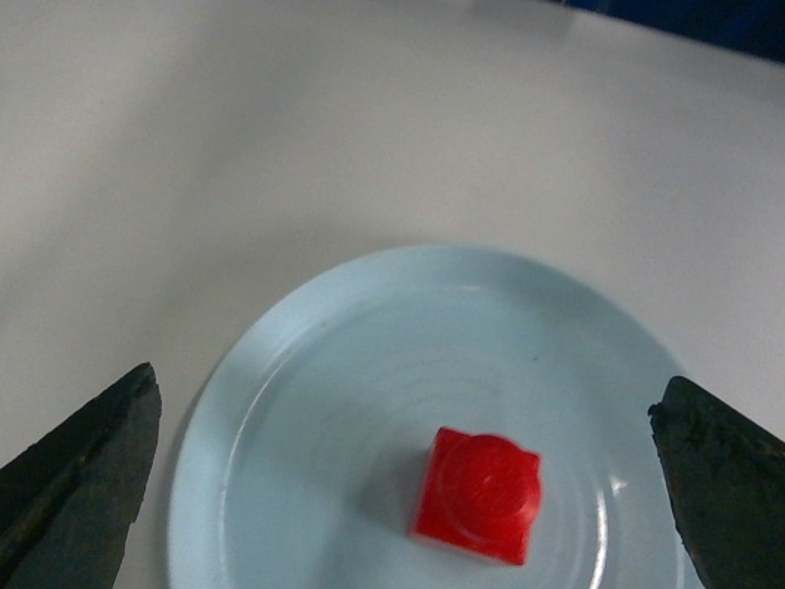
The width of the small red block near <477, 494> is 31 millimeters.
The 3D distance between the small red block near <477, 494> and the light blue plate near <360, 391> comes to 72 millimeters.
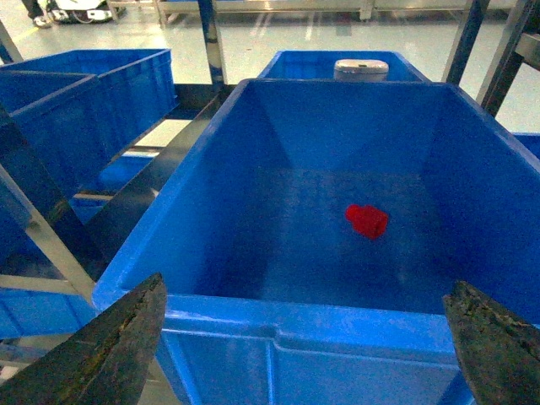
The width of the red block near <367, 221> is 64 millimeters.
